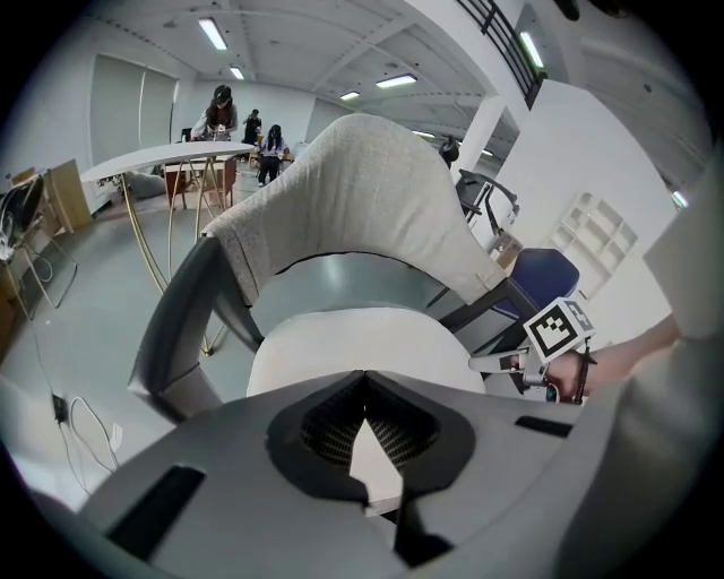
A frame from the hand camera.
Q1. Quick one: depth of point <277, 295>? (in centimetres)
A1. Looks like 82.3 cm.

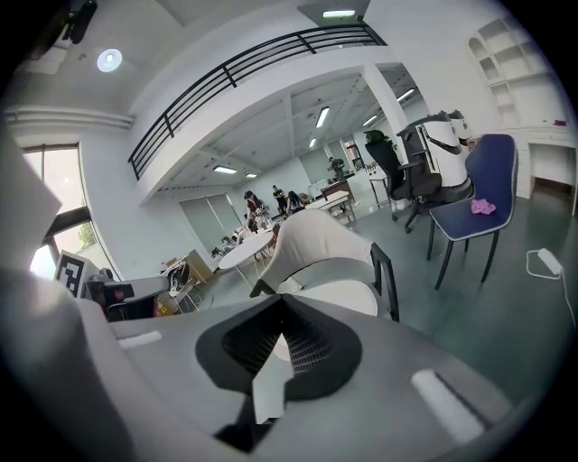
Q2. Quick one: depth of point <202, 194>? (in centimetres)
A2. Looks like 462.6 cm.

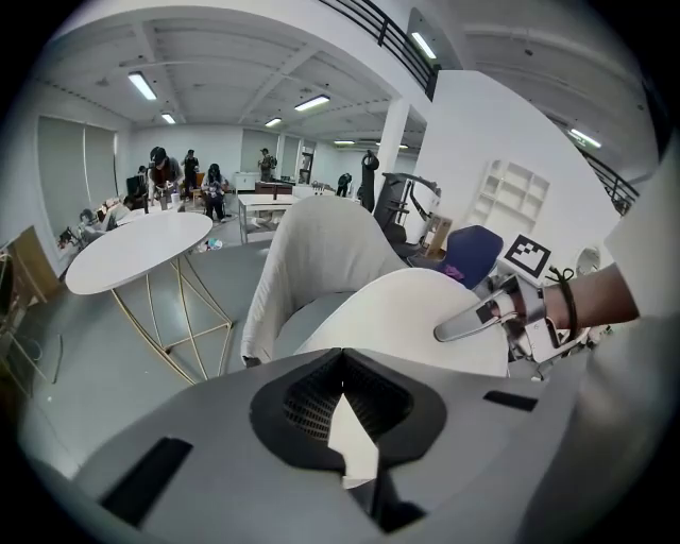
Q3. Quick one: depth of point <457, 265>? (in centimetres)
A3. Looks like 102.0 cm.

